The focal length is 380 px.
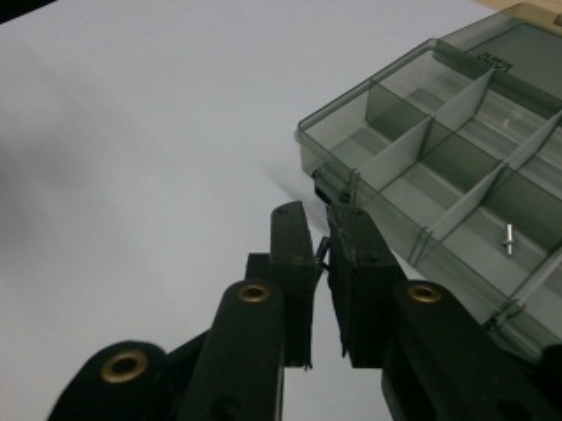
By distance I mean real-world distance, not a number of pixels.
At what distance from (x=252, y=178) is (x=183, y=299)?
91mm

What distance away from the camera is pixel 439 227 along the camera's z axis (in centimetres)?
18.8

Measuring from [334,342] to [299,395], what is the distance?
31mm

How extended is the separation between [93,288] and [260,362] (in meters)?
0.202

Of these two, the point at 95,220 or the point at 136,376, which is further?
the point at 95,220

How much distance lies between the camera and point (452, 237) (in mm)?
223

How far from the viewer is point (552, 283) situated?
0.667ft

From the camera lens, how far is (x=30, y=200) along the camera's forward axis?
263 mm

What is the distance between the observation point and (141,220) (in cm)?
24.8

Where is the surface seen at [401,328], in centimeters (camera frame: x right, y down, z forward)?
(2.0, 2.0, 6.4)

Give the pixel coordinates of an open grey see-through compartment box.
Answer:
(339, 151)

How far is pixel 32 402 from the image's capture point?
0.629 feet

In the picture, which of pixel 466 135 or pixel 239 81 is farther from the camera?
pixel 239 81

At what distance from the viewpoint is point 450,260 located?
0.582ft

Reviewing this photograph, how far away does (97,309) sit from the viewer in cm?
21.6

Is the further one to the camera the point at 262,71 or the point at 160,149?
the point at 262,71

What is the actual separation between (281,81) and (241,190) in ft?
0.369

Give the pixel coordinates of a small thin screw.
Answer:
[320,248]

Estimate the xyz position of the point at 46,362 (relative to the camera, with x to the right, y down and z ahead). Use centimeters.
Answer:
(-12.4, 8.1, 20.2)
